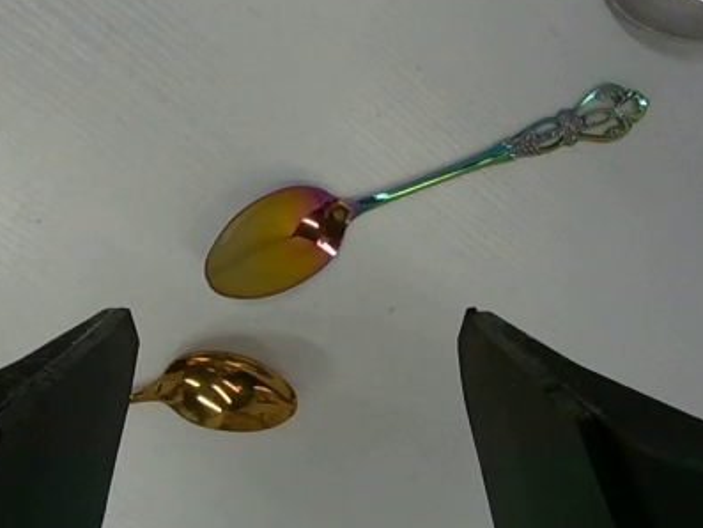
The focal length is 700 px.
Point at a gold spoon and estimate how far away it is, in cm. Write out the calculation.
Location: (222, 390)
Edge pixels: (165, 372), (291, 414)
Size in the image = sqrt((291 - 165)^2 + (414 - 372)^2) = 133 px
Physical size: about 6.0 cm
Distance from the camera = focal length * physical size / size in the image = 700 * 6.0 / 133 = 31.6 cm
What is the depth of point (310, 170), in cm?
30.5
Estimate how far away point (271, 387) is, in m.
0.311
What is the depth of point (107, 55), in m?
0.287
